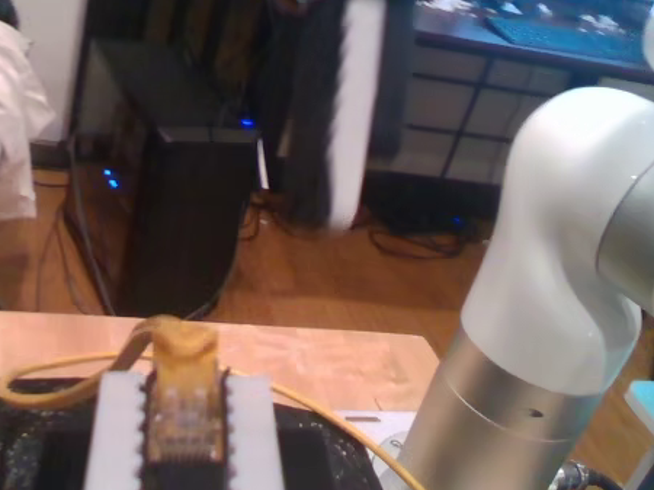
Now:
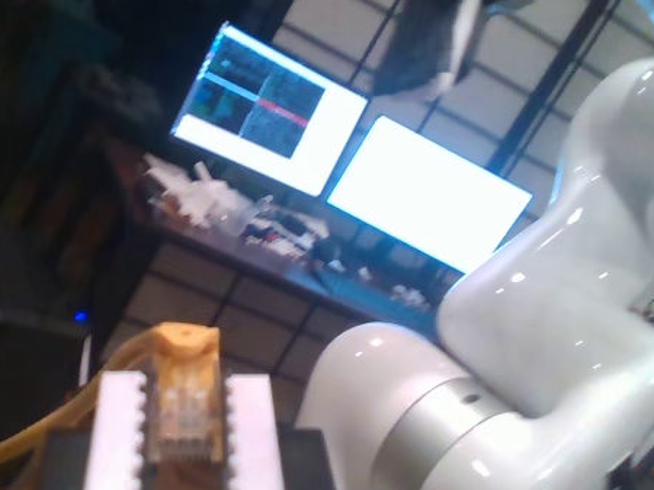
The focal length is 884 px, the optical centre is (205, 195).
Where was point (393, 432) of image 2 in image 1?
[618, 212]
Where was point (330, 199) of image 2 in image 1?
out of view
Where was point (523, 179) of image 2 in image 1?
out of view
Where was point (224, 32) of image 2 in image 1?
out of view
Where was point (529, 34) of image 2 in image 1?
out of view
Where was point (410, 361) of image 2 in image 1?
[627, 125]
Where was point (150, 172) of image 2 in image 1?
out of view
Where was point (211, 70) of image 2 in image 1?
out of view
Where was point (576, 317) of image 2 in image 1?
out of view
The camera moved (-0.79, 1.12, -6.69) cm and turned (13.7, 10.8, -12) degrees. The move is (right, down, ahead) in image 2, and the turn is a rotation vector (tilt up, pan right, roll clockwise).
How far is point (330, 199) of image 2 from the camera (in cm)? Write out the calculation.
Match in image 1: out of view, so can't triangulate
Depth ≈ 199.8 cm
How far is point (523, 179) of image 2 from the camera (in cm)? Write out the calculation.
Match in image 1: out of view, so can't triangulate
Depth ≈ 215.9 cm
